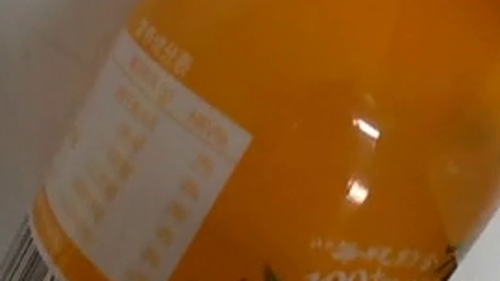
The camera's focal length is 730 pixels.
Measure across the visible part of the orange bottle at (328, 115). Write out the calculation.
Actual size ≈ 6.1 cm
Endpoints: (131, 12), (499, 204)
Size in pixels = sqrt((499 - 131)^2 + (204 - 12)^2) = 415 px
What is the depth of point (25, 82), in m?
0.135
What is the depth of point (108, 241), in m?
0.099
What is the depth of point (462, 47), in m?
0.093
